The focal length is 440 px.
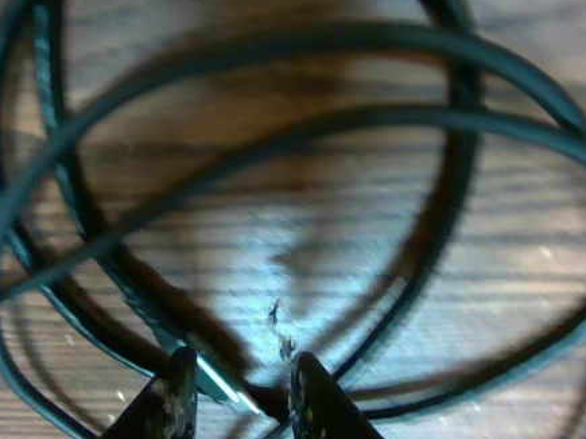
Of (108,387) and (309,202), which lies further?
(108,387)

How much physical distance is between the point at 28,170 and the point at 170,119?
3.3cm

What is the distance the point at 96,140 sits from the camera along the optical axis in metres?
0.09

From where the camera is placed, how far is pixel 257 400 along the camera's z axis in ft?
0.39

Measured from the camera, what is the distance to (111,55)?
7.9 cm

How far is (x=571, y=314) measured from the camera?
107 millimetres

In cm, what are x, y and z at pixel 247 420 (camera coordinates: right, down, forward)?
(-1.3, 5.7, 12.4)

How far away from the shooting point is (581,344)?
4.37 inches

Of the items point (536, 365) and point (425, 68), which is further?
point (536, 365)

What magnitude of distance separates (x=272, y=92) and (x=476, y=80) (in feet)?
0.12

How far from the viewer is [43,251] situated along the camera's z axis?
0.323 ft

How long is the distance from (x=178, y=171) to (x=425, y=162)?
0.164ft

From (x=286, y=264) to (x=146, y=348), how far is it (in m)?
0.04

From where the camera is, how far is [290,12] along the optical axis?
0.08 meters

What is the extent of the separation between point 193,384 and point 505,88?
8.2 cm

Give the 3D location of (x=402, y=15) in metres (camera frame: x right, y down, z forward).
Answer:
(0.019, -0.035, 0.078)

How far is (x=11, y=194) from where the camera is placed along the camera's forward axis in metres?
0.09

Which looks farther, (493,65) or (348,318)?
(348,318)

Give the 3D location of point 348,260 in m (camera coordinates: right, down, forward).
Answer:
(0.012, 0.009, 0.100)

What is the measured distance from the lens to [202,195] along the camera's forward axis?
9.3cm

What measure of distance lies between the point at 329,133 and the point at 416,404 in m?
0.08
